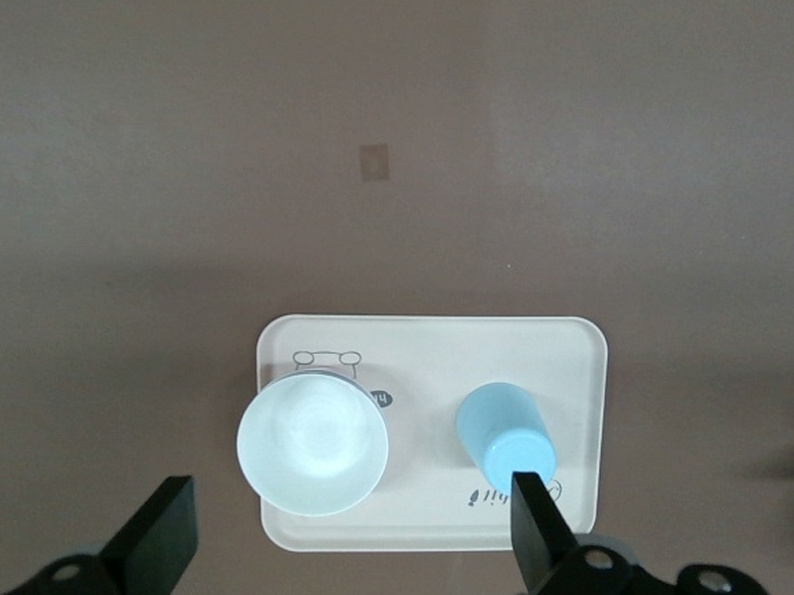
how far left or right do the fingers have to go to be in line with the light blue cup at (499, 424)
[inches]
Answer: Right: 3.7 inches.
Ignoring left-right and up-down, how far ahead of the fingers along the tool axis is the light blue cup at (499, 424)? [inches]
Answer: 9.4 inches.
